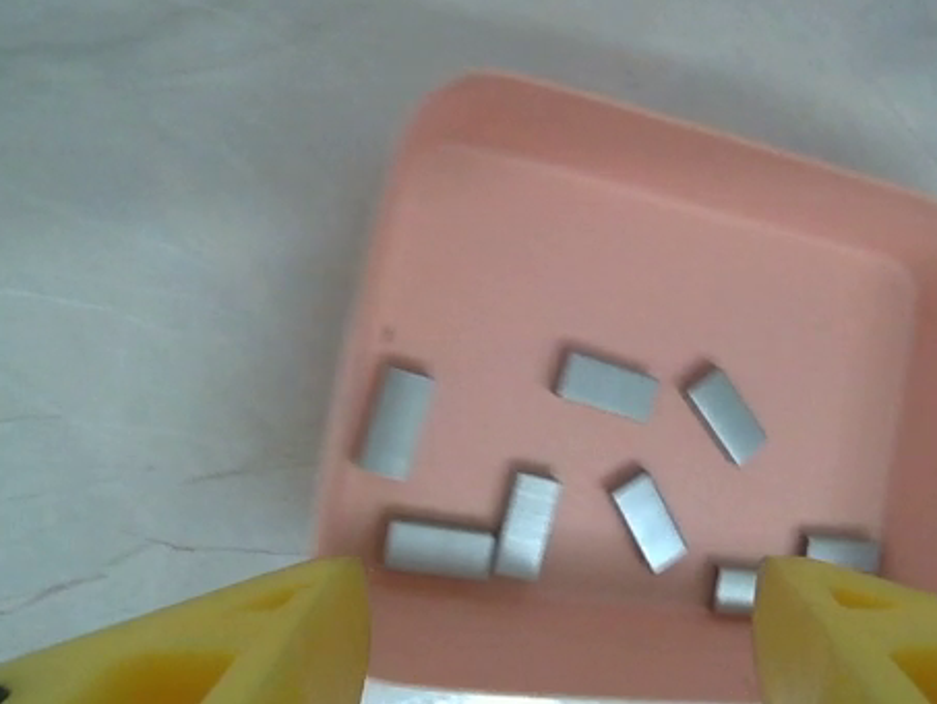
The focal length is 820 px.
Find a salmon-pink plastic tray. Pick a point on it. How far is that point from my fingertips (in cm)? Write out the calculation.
Where the fingertips would meet: at (561, 600), depth: about 9.3 cm
Salmon-pink plastic tray: at (555, 218), depth: about 22.1 cm
Ahead = object depth - fingertip depth = 22.1 - 9.3 = 12.8 cm
Right of the fingertips: about -0.1 cm
Down from the fingertips: about -5.5 cm
Straight-line distance = sqrt(ahead^2 + right^2 + down^2) = sqrt(12.8^2 + (-0.1)^2 + (-5.5)^2) = 13.9 cm
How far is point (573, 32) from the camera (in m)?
0.23
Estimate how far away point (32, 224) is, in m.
0.18
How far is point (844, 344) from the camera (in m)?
0.25
